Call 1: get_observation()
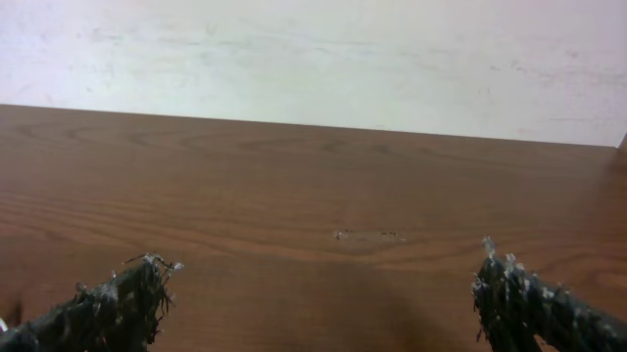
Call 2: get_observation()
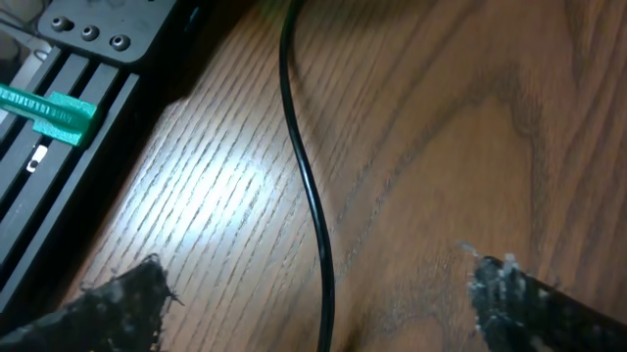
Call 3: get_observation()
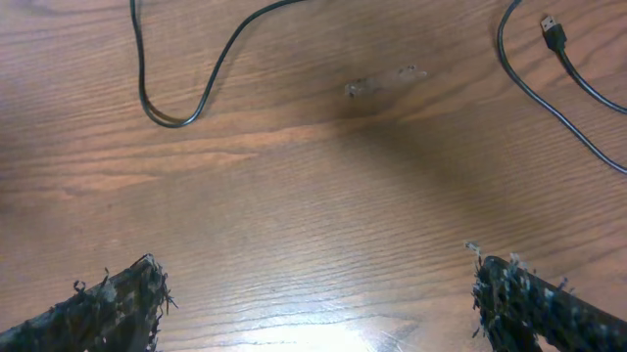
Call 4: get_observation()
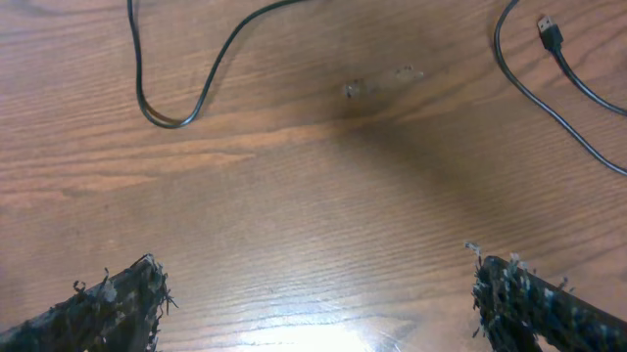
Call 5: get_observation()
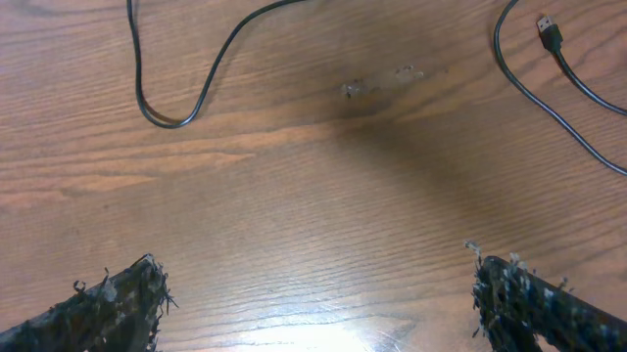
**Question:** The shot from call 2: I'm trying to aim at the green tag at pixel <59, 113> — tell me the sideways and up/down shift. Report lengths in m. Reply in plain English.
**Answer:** Along its own axes, the gripper should go toward the green tag at pixel <59, 113> by 0.119m to the left and 0.036m up.

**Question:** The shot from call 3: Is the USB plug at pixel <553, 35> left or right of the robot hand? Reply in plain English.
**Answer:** The USB plug at pixel <553, 35> is positioned to the gripper's right.

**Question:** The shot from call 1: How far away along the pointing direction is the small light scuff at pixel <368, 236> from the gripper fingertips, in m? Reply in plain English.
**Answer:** The forward distance from the fingertips along the approach axis to the small light scuff at pixel <368, 236> is 0.227m.

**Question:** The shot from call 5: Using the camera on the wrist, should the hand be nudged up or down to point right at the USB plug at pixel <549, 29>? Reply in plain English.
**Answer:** In the camera picture, the vertical way to aim at the USB plug at pixel <549, 29> is up.

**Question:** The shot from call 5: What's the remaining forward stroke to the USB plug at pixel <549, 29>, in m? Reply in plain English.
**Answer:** Along the tool axis, the USB plug at pixel <549, 29> sits beyond the tool tip by 0.258m.

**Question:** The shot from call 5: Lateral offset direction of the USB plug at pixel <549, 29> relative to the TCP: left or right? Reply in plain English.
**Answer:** With respect to the fingers, the USB plug at pixel <549, 29> is located on the right.

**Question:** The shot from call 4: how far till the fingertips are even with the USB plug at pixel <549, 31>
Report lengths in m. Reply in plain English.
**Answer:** Along the gripper's pointing direction, the USB plug at pixel <549, 31> lies ahead of the fingertips by 0.259m.

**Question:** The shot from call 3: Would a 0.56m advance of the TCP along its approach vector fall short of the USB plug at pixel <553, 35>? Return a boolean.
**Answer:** False

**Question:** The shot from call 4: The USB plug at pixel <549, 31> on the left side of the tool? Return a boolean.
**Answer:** False

